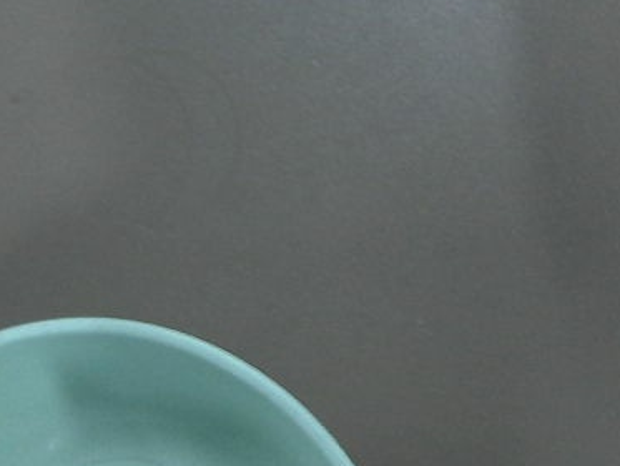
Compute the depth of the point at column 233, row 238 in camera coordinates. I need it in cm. Somewhere near 24.1 centimeters.
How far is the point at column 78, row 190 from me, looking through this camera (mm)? Maybe 246 millimeters.
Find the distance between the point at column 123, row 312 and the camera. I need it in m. 0.241 meters.
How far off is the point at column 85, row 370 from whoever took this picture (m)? It's roughly 0.205 meters from the lens.
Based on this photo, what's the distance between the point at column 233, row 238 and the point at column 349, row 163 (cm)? I get 4.3 centimeters.
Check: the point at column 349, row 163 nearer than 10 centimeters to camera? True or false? False.
